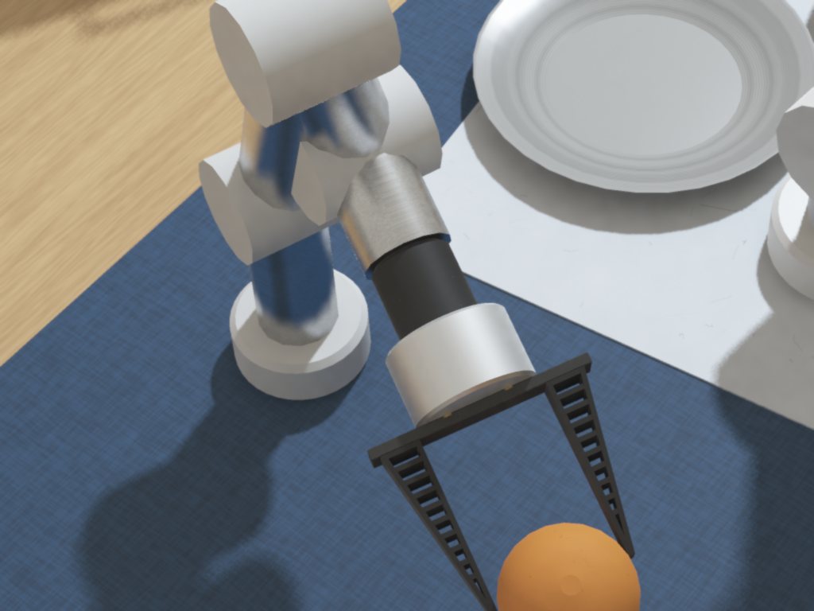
Checking the plate seen at (643, 86) against the spot at pixel (637, 541), the one with less depth is the spot at pixel (637, 541).
The range from the camera to the spot at pixel (231, 320) is 1.22 metres.
Measured point to point, the plate seen at (643, 86) and the spot at pixel (488, 32) are 0.11 metres apart.
The distance between the lens and the spot at pixel (451, 440) is 1.20 metres.
From the lens, the spot at pixel (628, 5) is about 1.41 metres away.
